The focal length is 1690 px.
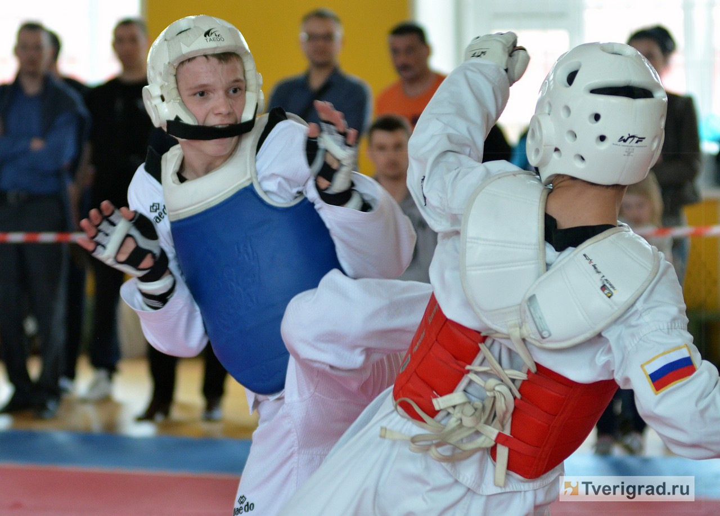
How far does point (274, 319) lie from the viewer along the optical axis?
15.3 feet

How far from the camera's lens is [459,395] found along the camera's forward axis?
12.3 feet

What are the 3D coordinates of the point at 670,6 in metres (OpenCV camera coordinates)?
(2.72, -2.20, 14.82)

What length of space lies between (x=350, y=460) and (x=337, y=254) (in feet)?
3.10

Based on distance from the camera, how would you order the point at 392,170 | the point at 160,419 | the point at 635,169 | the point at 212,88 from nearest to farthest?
the point at 635,169
the point at 212,88
the point at 392,170
the point at 160,419

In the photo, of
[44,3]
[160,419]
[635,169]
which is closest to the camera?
[635,169]

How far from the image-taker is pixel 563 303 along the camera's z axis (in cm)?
334

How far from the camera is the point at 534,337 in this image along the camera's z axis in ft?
11.2

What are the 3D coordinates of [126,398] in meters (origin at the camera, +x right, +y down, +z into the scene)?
(-1.52, 0.91, 10.98)

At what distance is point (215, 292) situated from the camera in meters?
4.76

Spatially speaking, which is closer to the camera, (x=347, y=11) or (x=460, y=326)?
(x=460, y=326)

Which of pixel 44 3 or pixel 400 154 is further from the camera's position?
pixel 44 3

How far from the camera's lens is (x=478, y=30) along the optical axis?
50.3ft

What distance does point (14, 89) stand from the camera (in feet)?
32.9

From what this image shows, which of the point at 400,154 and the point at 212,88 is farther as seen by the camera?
the point at 400,154

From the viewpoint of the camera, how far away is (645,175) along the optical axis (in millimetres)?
3650

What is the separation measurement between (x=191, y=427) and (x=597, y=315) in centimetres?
661

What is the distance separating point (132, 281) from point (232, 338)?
42 centimetres

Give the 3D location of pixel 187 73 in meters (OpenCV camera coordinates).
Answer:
(-0.48, -0.51, 4.71)

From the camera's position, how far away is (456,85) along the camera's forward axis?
13.1ft

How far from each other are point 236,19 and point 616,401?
7.66 m

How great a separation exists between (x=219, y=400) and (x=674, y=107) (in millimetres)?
3214

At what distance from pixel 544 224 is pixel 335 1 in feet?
40.5
